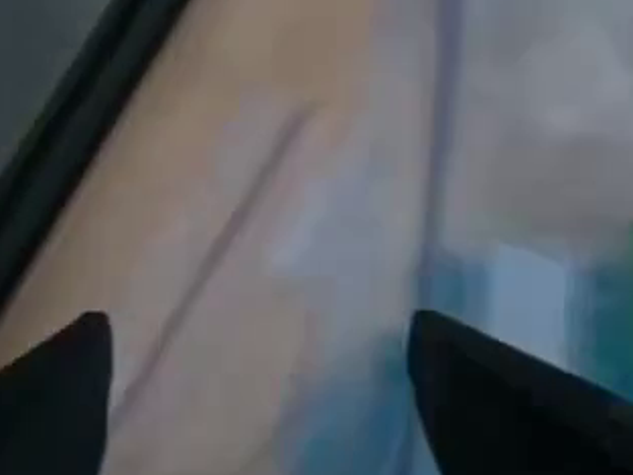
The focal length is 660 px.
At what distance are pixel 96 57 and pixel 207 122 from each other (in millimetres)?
47

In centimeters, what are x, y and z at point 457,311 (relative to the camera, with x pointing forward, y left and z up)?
(22.3, -4.4, -2.4)

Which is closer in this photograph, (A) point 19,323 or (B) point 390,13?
(A) point 19,323

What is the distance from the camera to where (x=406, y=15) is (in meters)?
0.26

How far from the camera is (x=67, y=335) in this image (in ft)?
0.29

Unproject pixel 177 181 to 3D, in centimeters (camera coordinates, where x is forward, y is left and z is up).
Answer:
(23.1, 5.0, 2.0)

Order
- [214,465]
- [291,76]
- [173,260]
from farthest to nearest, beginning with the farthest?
[291,76], [173,260], [214,465]

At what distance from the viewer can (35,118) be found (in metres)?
0.22

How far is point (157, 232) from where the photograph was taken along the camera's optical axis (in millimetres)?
224

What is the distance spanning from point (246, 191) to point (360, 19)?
83 millimetres

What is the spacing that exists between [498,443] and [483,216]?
6.12 inches

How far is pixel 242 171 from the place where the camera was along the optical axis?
23.4 cm

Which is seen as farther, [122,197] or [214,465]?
[122,197]

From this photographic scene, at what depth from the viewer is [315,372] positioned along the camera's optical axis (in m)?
0.21

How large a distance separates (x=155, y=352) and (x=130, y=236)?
4.2cm

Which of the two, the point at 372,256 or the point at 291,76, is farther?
the point at 291,76

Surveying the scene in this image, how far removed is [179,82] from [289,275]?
0.09 m

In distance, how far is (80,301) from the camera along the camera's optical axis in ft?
0.70

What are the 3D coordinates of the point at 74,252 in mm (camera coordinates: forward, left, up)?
(220, 85, -5)

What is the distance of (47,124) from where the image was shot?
0.710 feet

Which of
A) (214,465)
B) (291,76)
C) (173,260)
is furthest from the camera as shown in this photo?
(291,76)

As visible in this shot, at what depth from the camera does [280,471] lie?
20.2cm

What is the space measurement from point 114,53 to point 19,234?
0.245 ft
